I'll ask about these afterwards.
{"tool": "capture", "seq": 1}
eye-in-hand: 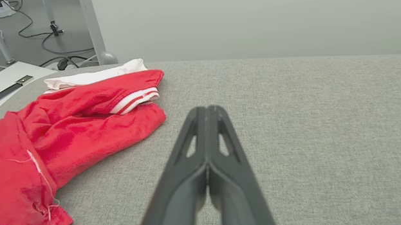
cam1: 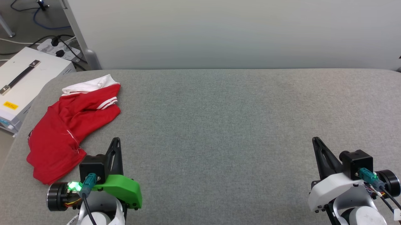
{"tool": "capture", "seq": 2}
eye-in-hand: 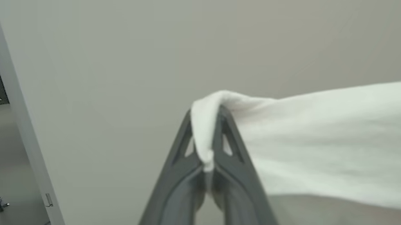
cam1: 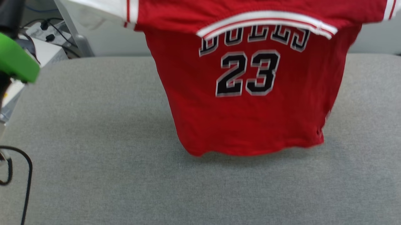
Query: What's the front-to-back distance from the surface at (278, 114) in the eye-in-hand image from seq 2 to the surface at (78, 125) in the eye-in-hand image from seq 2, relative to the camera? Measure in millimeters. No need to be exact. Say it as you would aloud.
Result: Four hundred thirty-four millimetres.
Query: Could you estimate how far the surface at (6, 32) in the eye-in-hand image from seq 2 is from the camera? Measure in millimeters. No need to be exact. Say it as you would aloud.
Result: Five hundred one millimetres.
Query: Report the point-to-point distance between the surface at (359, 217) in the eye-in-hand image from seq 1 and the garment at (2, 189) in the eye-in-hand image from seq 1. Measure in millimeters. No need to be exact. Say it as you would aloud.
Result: Two hundred sixty-one millimetres.
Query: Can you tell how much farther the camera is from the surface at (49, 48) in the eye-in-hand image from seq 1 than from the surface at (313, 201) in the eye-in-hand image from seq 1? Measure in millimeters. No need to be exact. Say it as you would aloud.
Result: Nine hundred eighty millimetres.
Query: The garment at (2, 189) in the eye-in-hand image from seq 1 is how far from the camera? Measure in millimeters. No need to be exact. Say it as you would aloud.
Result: Two hundred twenty-five millimetres.
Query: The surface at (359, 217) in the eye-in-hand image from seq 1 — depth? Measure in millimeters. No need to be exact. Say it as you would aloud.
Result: Two hundred thirty-five millimetres.
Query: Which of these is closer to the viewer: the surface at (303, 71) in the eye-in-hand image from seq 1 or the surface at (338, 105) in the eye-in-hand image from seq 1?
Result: The surface at (338, 105) in the eye-in-hand image from seq 1.
